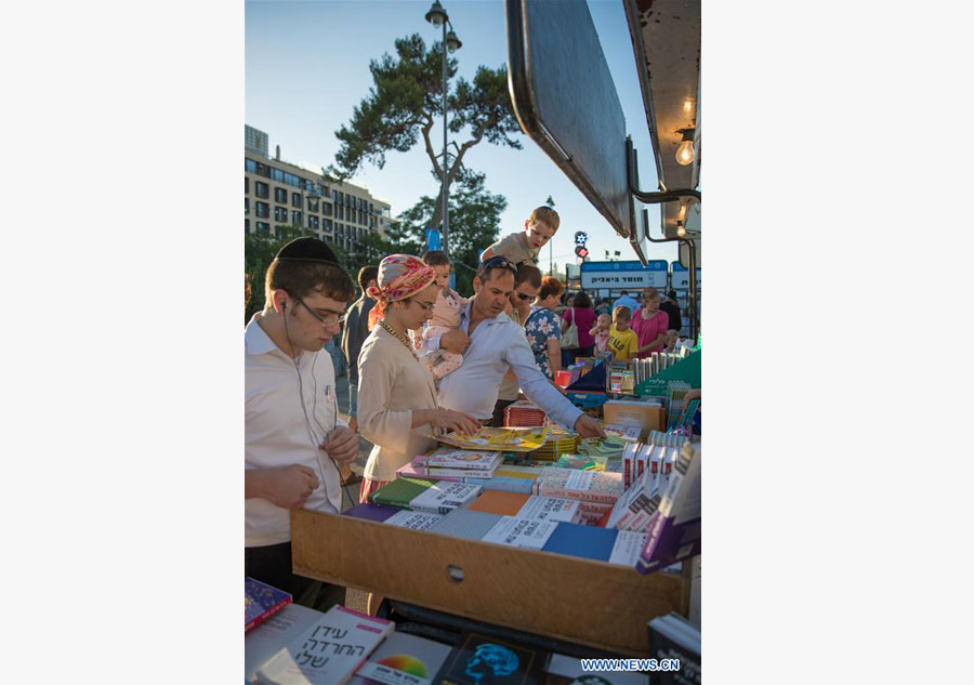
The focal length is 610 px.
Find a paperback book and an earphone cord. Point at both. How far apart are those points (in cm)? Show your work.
Paperback book: pixel (424, 495), depth ≈ 155.0 cm
Earphone cord: pixel (316, 421), depth ≈ 160.5 cm
Gap in the image plane ≈ 34.4 cm
Depth gap = 160.5 − 155.0 = 5.5 cm
Straight-line distance = √(gap in the image plane² + depth gap²) = √(34.4² + 5.5²) = 34.8 cm
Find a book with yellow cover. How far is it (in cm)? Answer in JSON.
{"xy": [499, 439], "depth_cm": 205.8}
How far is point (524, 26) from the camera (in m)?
0.937
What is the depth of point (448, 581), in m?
1.204
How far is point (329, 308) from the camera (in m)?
1.519
